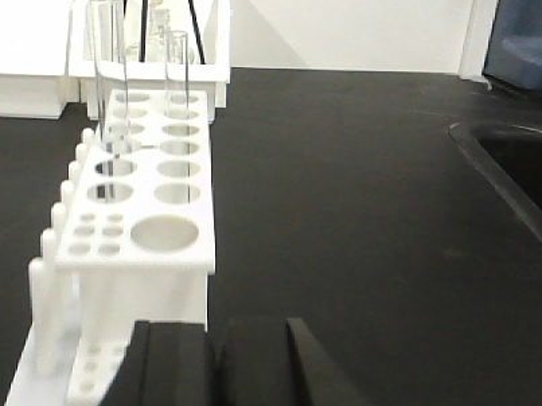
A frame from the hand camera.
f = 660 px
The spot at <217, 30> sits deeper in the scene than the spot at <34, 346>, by 358 millimetres.
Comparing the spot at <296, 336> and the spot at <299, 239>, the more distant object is the spot at <299, 239>.
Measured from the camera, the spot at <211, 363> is 100 millimetres away.
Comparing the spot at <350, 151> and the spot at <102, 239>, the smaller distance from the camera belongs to the spot at <102, 239>.
